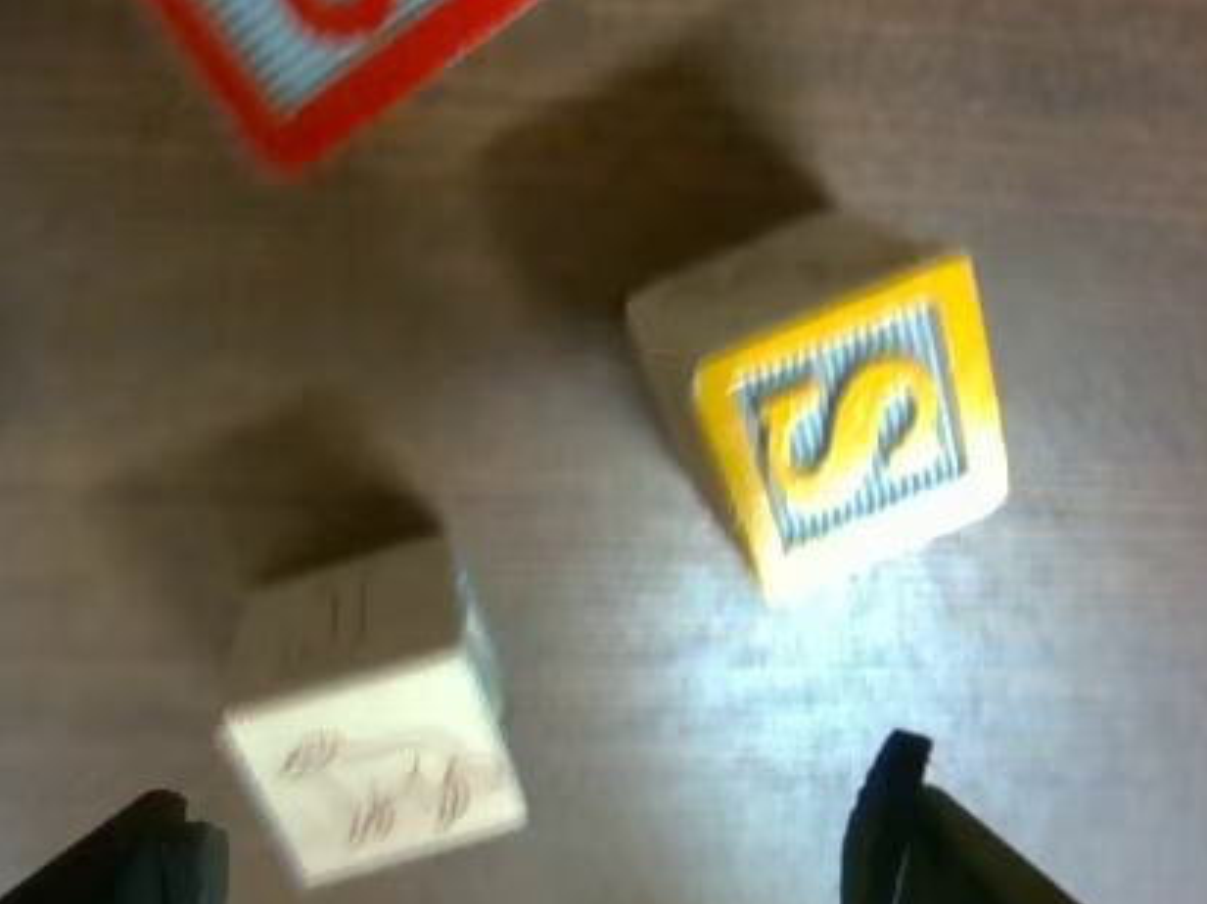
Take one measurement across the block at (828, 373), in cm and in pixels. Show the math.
True size ≈ 4.2 cm
Edges: (772, 233), (901, 551)
Size in pixels = √((901 - 772)² + (551 - 233)²) = 343 px
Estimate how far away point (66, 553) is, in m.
0.133
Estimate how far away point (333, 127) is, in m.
0.083
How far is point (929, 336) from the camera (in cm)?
9.8
